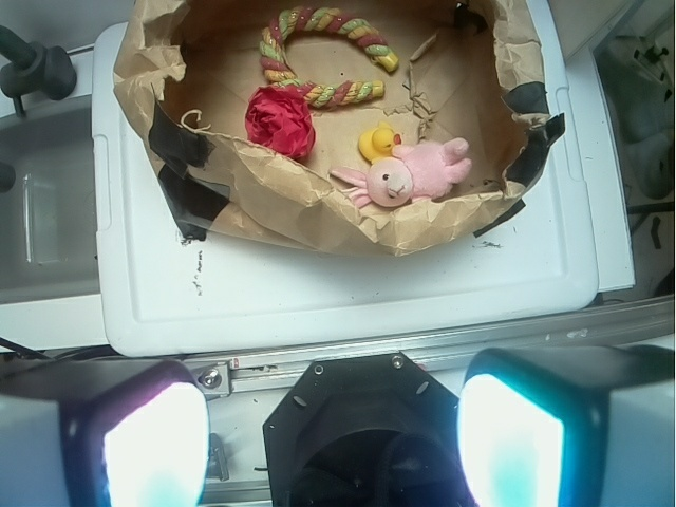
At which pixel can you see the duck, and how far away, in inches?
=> (x=377, y=142), 10.8 inches
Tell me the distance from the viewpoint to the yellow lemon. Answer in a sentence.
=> I don't see any yellow lemon in this image.
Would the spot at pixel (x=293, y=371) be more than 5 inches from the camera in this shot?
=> yes
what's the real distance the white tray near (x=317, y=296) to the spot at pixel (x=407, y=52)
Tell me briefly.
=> Estimated: 8.6 inches.
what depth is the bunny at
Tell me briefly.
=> 9.9 inches or so.
